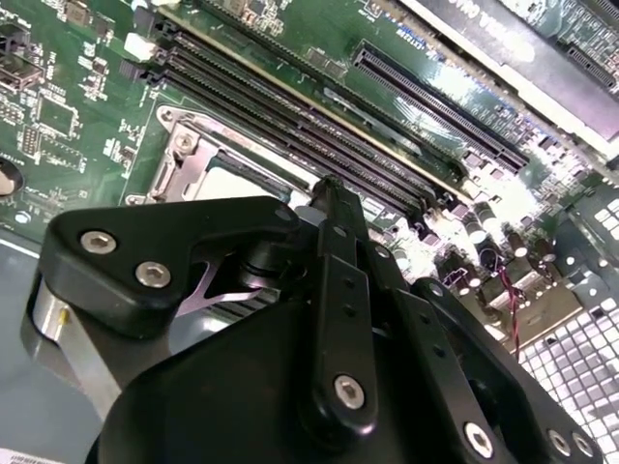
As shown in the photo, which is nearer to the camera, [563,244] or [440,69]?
[440,69]

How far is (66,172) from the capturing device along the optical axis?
19.8 cm

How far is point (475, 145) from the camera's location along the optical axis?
0.17 m

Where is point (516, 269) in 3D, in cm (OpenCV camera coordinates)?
(11.4, 2.2, 20.7)

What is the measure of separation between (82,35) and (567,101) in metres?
0.18

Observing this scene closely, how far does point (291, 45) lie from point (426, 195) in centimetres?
9.2

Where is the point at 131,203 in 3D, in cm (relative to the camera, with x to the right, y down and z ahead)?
(-9.6, -1.4, 20.7)

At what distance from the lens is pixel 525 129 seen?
169 millimetres

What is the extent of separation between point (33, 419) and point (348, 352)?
0.583 feet

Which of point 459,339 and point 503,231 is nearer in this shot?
point 459,339

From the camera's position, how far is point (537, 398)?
0.294ft

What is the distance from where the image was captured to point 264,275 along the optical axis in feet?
0.37

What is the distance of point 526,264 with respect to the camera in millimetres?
203

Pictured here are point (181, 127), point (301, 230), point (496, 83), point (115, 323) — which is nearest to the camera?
point (115, 323)

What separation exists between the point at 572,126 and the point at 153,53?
14.2 cm

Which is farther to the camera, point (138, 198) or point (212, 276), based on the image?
point (138, 198)

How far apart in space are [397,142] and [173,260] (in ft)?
0.35

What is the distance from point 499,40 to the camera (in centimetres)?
8.7

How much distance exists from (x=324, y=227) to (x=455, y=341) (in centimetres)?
5.1

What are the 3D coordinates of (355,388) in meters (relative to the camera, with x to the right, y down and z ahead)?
(0.008, 0.028, 0.066)

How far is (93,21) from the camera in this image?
6.04 inches

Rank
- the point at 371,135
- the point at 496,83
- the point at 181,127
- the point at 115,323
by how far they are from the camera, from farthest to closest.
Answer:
the point at 181,127 → the point at 371,135 → the point at 496,83 → the point at 115,323

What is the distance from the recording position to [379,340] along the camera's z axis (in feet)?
0.30
